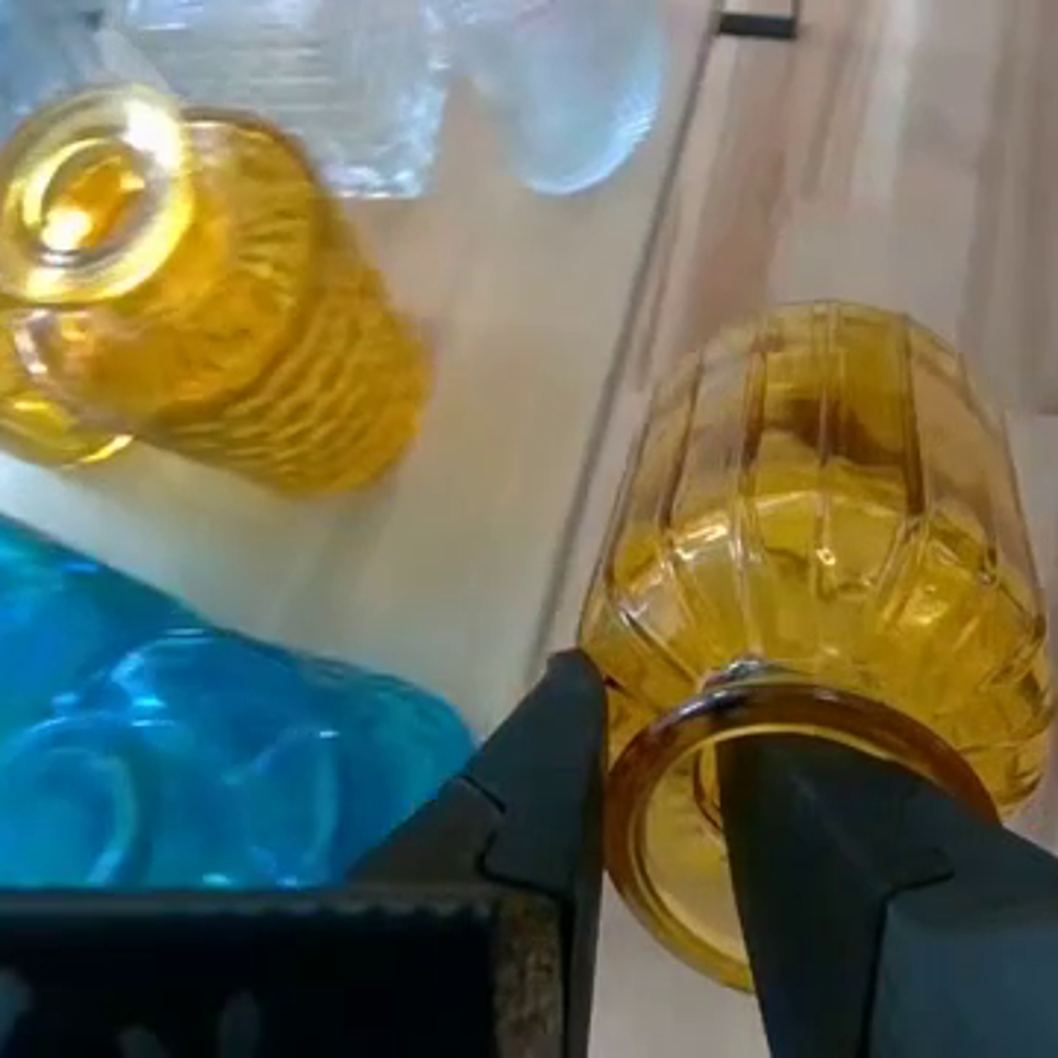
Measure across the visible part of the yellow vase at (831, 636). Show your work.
Real size ~ 4.8 cm
Endpoints: (604, 669), (1038, 608)
Size in pixels = sqrt((1038 - 604)**2 + (669 - 608)**2) = 438 px
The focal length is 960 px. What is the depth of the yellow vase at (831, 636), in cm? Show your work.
Distance = focal length * real size / size in pixels = 960 * 4.8 / 438 = 10.5 cm
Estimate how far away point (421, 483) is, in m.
0.251
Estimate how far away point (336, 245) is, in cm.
19.9
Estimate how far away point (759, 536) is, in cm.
9.9
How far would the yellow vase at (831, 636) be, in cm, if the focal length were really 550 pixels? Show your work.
Distance = focal length * real size / size in pixels = 550 * 4.8 / 438 = 6.0 cm
